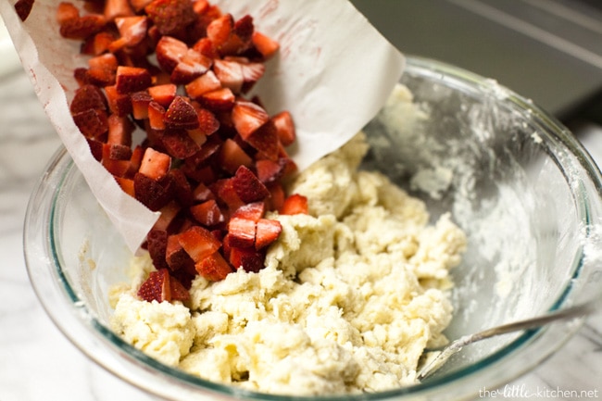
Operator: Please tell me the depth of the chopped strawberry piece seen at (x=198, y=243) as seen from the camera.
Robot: It's 0.435 m away.
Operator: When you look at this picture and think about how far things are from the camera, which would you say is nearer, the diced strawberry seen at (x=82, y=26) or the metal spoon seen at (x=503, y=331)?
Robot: The metal spoon is the nearer one.
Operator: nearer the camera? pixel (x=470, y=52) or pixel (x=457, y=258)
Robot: It's pixel (x=457, y=258).
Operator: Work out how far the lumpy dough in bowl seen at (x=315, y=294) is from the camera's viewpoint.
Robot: Its depth is about 0.434 m.
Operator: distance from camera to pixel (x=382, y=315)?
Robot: Roughly 0.443 m from the viewpoint.
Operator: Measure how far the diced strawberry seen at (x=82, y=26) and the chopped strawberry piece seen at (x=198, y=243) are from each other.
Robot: Straight line: 0.131 m.
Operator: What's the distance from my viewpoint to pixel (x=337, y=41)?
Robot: Maybe 0.488 m.
